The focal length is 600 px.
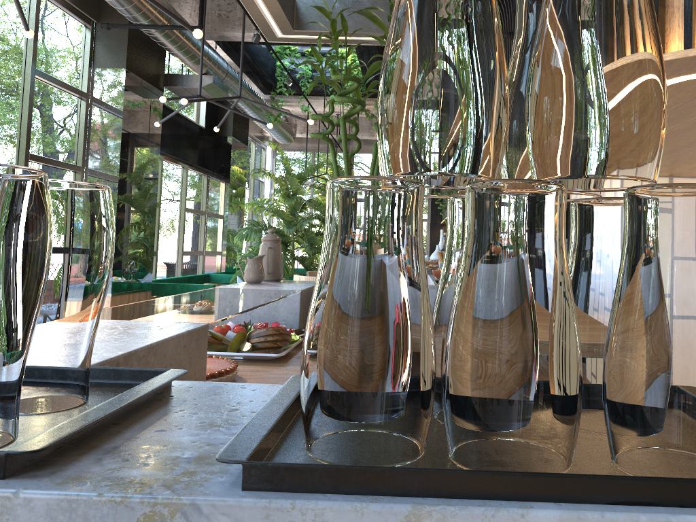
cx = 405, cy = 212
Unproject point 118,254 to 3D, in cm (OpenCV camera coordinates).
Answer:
(-319, 46, 670)

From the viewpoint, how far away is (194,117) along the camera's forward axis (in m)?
9.84

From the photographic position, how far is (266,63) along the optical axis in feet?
31.0

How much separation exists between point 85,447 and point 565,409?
0.36m

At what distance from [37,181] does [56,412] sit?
0.71ft

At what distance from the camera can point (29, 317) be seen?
1.48 ft

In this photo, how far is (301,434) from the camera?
497 millimetres

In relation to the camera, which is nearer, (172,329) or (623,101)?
(623,101)

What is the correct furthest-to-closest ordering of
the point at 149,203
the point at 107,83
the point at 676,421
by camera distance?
the point at 149,203
the point at 107,83
the point at 676,421

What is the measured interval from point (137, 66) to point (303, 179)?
4910mm

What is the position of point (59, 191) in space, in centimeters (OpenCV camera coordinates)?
(-31, -2, 53)

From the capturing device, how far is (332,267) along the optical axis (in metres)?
0.44

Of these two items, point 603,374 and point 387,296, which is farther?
point 603,374

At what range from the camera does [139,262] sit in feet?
23.7

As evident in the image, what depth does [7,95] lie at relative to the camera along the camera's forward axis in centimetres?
545

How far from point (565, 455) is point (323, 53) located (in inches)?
434

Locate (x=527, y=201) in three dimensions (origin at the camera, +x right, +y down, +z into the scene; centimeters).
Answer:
(9, -1, 43)

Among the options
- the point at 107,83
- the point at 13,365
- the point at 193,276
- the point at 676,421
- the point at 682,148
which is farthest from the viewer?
the point at 193,276

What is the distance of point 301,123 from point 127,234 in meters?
7.64

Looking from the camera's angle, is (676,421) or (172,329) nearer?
(676,421)

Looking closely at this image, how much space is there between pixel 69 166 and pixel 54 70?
39.0 inches

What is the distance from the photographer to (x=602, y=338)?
0.52m

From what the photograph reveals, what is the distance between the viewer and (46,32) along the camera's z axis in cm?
598
